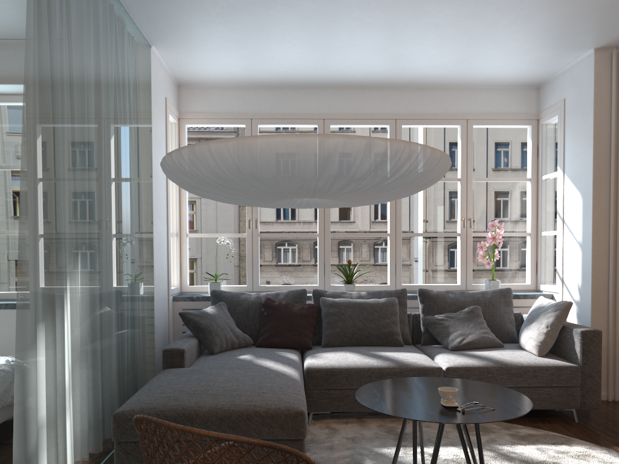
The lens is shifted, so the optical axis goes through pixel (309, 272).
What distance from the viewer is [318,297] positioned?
4.56m

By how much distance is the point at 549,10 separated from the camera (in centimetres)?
354

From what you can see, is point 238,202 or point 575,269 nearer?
point 238,202

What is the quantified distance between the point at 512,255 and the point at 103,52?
5244 centimetres

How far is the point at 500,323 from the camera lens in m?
4.47

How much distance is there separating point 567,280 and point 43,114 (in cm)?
417

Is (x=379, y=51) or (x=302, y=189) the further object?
(x=379, y=51)

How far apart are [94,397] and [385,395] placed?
61.9 inches

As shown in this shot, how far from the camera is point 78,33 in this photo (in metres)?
2.73

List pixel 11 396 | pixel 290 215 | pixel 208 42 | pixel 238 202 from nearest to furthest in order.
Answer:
pixel 11 396 < pixel 238 202 < pixel 208 42 < pixel 290 215

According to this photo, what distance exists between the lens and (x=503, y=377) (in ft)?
12.0

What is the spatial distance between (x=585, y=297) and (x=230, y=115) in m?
3.52

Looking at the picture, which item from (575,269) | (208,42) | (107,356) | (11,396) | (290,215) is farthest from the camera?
(290,215)

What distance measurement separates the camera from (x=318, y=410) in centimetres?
365

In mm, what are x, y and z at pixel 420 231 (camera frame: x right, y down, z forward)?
(5835, -2131, 28119)

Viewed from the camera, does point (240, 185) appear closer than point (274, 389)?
Yes

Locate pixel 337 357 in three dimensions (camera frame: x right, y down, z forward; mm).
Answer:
(203, 620, 3859)

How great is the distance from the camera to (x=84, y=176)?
280cm

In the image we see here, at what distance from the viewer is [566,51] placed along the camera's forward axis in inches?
168

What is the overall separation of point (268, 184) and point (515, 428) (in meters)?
2.48

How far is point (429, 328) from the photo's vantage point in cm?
436

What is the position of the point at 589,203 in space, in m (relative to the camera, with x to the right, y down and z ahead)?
(2.24, -0.55, 4.29)

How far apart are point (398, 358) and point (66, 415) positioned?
221cm
